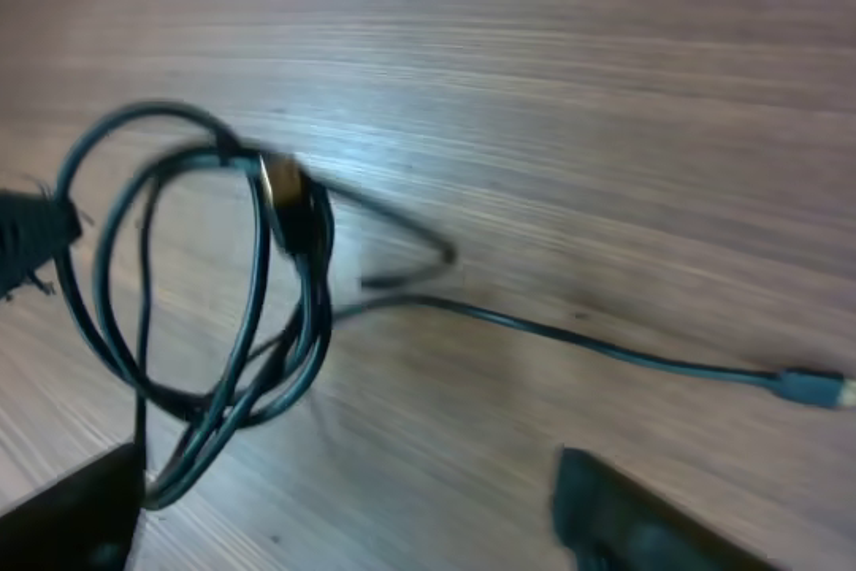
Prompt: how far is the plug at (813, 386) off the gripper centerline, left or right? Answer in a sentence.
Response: Lining my fingers up with the plug at (813, 386) takes a sideways move of 19.1 cm to the right.

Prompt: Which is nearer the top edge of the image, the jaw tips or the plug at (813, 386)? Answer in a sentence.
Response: The plug at (813, 386) is closer to the top edge than the jaw tips.

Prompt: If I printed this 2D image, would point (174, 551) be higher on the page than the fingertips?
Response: No.

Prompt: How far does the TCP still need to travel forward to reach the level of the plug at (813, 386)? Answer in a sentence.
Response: The gripper's remaining advance to be level with the plug at (813, 386) is 10.6 cm.

